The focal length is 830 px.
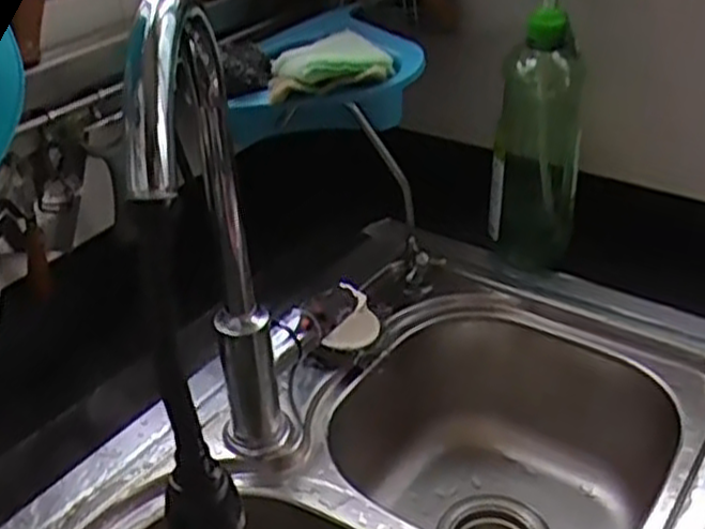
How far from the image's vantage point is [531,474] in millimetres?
856

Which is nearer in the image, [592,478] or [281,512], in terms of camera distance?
[281,512]

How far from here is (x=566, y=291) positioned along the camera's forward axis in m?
0.85

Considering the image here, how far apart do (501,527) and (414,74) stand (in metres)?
0.46

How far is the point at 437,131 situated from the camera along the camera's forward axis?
99.8cm

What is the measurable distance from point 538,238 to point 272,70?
1.092ft

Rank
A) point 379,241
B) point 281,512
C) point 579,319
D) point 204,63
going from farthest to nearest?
point 379,241 → point 579,319 → point 281,512 → point 204,63

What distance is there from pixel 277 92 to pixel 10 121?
31.9cm

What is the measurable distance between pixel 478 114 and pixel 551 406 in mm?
320

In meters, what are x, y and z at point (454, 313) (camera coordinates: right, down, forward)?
(0.103, 0.049, 0.834)

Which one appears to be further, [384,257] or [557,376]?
[384,257]

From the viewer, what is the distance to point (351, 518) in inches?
24.77

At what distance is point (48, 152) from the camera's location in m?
0.72

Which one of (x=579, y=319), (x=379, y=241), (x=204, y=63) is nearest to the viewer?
(x=204, y=63)

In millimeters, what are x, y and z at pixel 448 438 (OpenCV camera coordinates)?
(103, 186, 884)

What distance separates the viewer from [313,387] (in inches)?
29.24

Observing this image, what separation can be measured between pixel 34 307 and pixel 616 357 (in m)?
0.55

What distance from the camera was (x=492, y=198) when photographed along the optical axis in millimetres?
870

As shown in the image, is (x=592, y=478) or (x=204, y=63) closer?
(x=204, y=63)

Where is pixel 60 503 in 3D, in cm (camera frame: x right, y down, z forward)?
(-22.0, 18.0, 62.7)

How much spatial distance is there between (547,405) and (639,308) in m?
0.13

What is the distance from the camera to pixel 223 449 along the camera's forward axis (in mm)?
679

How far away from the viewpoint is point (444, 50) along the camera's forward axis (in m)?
0.90
